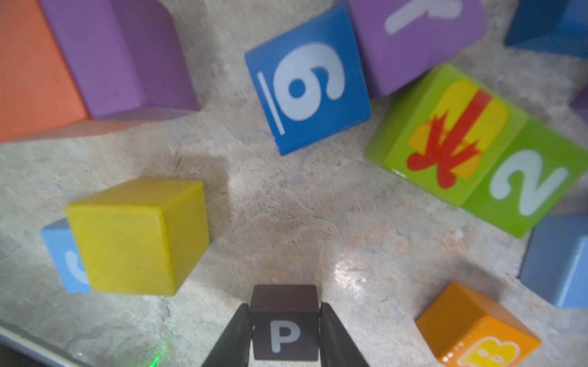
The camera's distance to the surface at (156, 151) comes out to 80 millimeters.
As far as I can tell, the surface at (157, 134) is 78 millimeters from the camera.
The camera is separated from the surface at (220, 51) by 68 millimeters.
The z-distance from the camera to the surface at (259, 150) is 78 millimeters.
